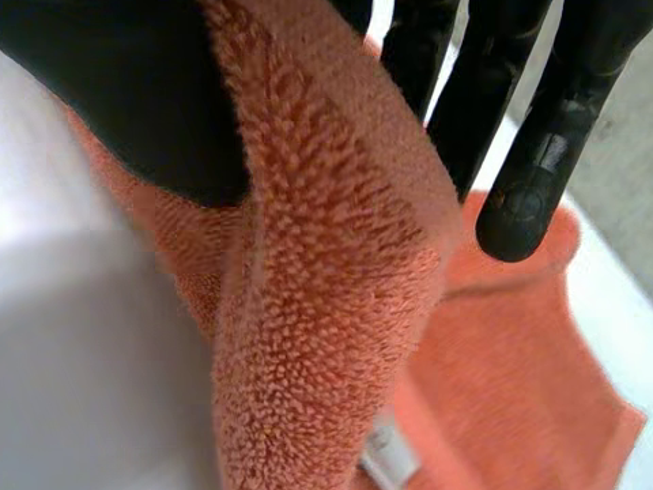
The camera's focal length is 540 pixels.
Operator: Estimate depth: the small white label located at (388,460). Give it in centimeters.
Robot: 20.0cm
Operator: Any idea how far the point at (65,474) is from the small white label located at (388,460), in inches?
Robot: 4.4in
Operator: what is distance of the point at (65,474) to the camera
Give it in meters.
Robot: 0.137m
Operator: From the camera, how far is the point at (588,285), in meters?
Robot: 0.465m
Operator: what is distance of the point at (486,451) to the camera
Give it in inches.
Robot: 9.5in
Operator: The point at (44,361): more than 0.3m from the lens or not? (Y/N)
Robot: N
